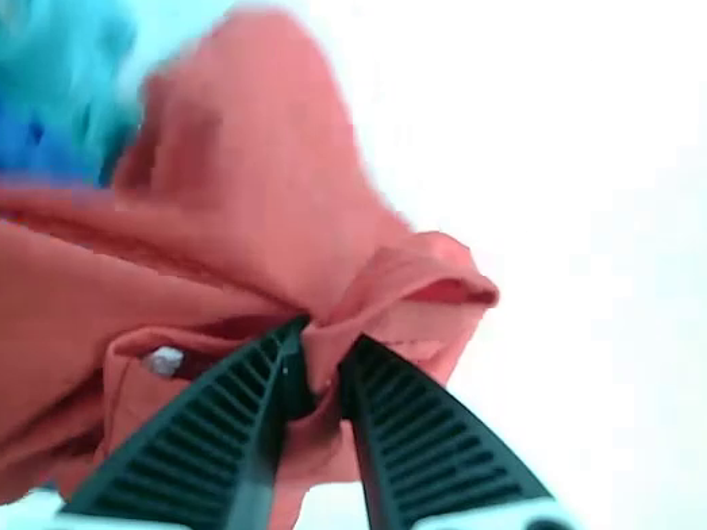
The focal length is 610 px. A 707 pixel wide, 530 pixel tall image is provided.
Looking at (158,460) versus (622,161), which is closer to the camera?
(158,460)

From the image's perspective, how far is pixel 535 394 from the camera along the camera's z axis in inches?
10.03

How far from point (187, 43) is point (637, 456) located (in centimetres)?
24.3

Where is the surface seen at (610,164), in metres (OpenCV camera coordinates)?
(0.094, -0.037, 0.224)

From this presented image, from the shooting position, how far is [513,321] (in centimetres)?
24.5

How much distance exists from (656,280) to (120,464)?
0.213 m

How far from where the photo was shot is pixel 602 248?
0.233 meters

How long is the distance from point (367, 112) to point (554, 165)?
7.2 cm

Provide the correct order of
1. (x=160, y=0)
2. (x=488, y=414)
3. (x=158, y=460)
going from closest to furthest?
1. (x=158, y=460)
2. (x=160, y=0)
3. (x=488, y=414)

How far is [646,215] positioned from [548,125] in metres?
0.052

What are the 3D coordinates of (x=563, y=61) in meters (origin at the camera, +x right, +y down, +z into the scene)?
(0.073, -0.071, 0.213)

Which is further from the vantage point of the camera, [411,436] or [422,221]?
[422,221]

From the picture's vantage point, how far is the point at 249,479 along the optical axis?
0.306ft

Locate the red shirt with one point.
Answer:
(233, 200)

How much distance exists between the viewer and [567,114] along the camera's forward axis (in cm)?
21.9

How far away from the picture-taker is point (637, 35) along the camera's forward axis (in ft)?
0.689

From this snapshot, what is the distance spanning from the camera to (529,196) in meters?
0.229

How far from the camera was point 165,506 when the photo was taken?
8.4 cm
